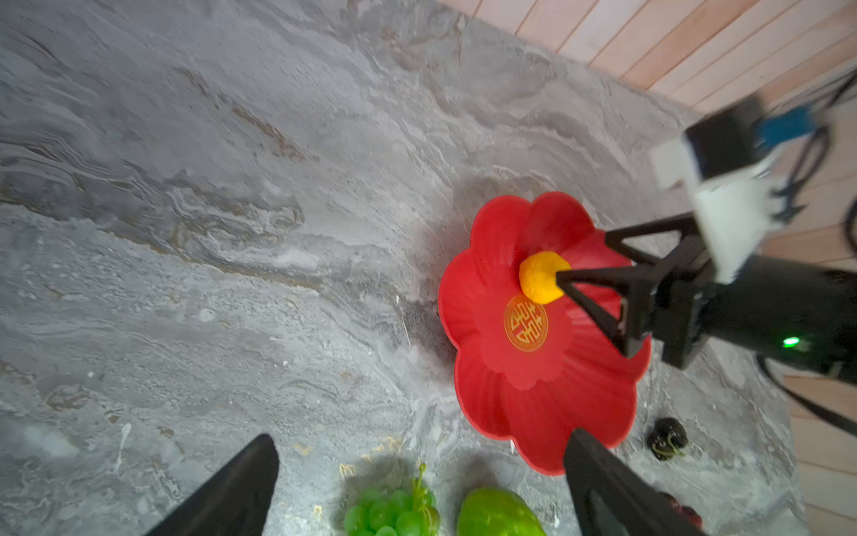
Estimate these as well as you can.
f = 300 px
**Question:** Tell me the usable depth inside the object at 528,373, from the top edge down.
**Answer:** ~1.9 inches

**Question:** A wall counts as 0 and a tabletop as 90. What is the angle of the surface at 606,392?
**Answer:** ~43 deg

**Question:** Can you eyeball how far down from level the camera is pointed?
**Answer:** ~66 deg

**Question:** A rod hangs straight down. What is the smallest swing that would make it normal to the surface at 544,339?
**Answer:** ~0 deg

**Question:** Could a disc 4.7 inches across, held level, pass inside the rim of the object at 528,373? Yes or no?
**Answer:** yes

